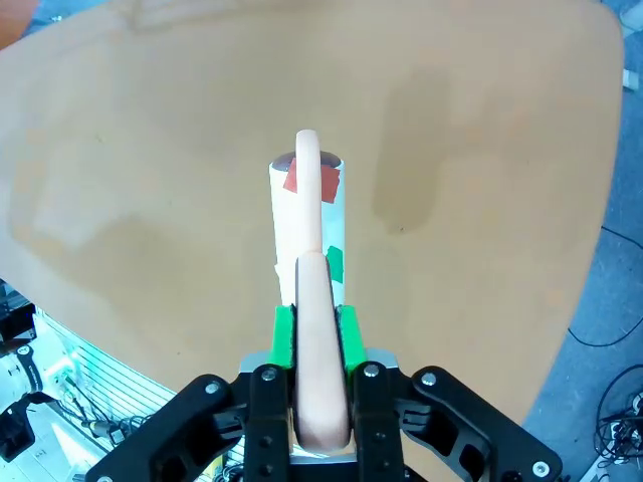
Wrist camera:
How far is the surface at <298, 414> to the surface at <375, 26>? Report lengths in centimetres. Leave out the unit.
Answer: 33.7
How far is the surface at <436, 127> to the surface at <198, 281>? Report lengths in centimetres. Leave out the unit.
Answer: 33.2
How far is the surface at <89, 351> to the surface at <152, 324>? Report lengths in centimetres. Leave out the unit.
Answer: 34.1
